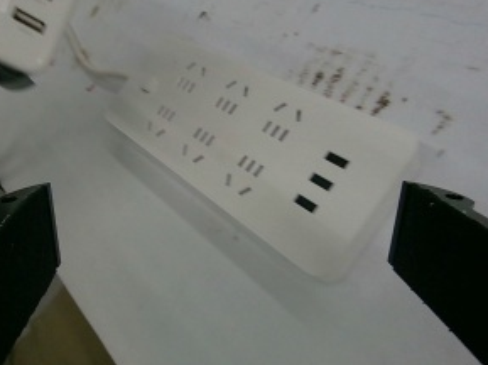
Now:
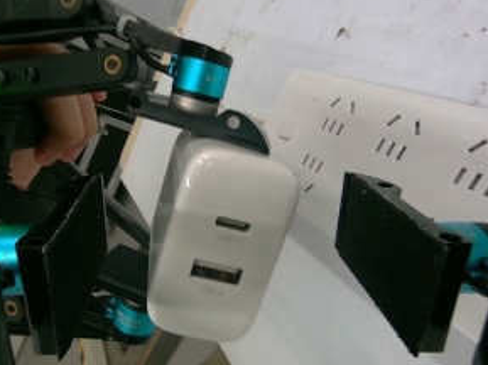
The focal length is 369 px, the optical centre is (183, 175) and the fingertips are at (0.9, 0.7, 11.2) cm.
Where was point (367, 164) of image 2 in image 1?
[207, 116]
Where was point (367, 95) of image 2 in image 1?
[215, 64]
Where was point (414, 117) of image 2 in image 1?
[245, 84]
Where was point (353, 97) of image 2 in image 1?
[205, 64]
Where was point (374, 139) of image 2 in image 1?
[215, 97]
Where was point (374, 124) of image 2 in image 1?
[217, 86]
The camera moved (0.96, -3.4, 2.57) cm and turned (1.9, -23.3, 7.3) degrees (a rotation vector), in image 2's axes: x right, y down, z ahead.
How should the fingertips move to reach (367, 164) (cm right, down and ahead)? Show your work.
In image 1: (207, 116)
Lens distortion: small
Corrected for the turn = (207, 116) rotated by (-1.9, 23.3, -7.3) degrees = (362, 109)
Shift in y = 109 - 164 = -55 px
Pixels from centre = 109 - 175 = -66 px
Depth = (focal length · move down - pixels from centre · move ahead) / shift = (369 · (-3.4) - (-66) · 2.57) / (-55) = (-1254.6 - (-169.62)) / (-55) = -1084.98 / (-55) = 19.7 cm
Right of the camera = (x - centre x) · depth / focal length = (367 - 183) · 19.7 / 369 = 9.8 cm
Down from the camera = (y - centre y) · depth / focal length = (164 - 175) · 19.7 / 369 = -0.6 cm
Offset = (right, down, depth) - fingertips = (9.8, -0.6, 19.7) - (0.9, 0.7, 11.2) = (8.9, -1.3, 8.5) cm
Would closing now pinch that exact spot? no
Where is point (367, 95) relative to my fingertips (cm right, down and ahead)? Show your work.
In image 1: (215, 64)
Lens distortion: small
Corrected for the turn = (215, 64) rotated by (-1.9, 23.3, -7.3) degrees = (363, 51)
Shift in y = 51 - 95 = -44 px
Pixels from centre = 51 - 175 = -124 px
Depth = (focal length · move down - pixels from centre · move ahead) / shift = (369 · (-3.4) - (-124) · 2.57) / (-44) = (-1254.6 - (-318.68)) / (-44) = -935.92 / (-44) = 21.3 cm
Right of the camera = (x - centre x) · depth / focal length = (367 - 183) · 21.3 / 369 = 10.6 cm
Down from the camera = (y - centre y) · depth / focal length = (95 - 175) · 21.3 / 369 = -4.6 cm
Offset = (right, down, depth) - fingertips = (10.6, -4.6, 21.3) - (0.9, 0.7, 11.2) = (9.7, -5.3, 10.1) cm
Would closing now pinch that exact spot? no
